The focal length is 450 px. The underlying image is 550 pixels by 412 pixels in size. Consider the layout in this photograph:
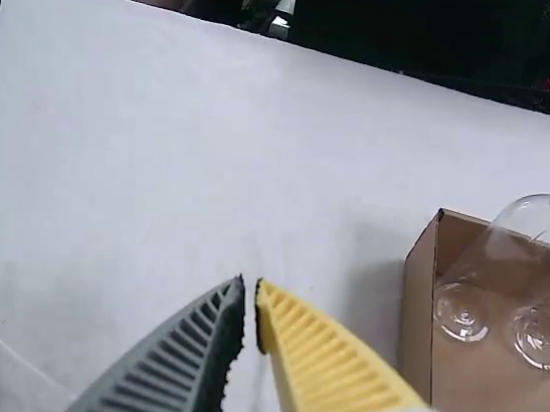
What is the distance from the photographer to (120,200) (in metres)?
0.279

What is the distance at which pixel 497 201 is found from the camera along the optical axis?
333mm

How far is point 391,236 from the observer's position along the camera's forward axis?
295 mm

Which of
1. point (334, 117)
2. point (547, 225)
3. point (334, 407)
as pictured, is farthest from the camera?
point (334, 117)

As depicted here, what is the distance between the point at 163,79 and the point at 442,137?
23.2 centimetres

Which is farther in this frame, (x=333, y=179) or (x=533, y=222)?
(x=333, y=179)

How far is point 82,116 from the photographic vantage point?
0.321 metres

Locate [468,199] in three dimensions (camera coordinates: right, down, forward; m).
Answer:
(0.140, -0.005, 0.330)

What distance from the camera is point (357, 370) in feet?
0.310

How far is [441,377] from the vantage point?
238 mm

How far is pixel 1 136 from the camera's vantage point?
0.297 meters

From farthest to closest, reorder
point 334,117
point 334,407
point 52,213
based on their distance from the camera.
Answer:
point 334,117, point 52,213, point 334,407

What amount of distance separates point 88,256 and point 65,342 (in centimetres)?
4.9

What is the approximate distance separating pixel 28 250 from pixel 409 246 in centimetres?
22.4

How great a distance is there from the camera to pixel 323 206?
303 mm

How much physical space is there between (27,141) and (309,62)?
0.791 ft

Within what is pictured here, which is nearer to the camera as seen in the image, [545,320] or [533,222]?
[533,222]

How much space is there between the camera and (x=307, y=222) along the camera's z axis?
292mm

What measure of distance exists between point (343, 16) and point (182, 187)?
0.412 meters

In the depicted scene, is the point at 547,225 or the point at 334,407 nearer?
the point at 334,407

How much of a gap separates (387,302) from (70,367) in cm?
16.8

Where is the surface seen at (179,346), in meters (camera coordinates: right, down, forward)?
(-0.020, 0.030, 0.097)

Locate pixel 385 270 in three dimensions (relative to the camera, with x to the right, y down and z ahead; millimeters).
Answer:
(68, 40, 277)
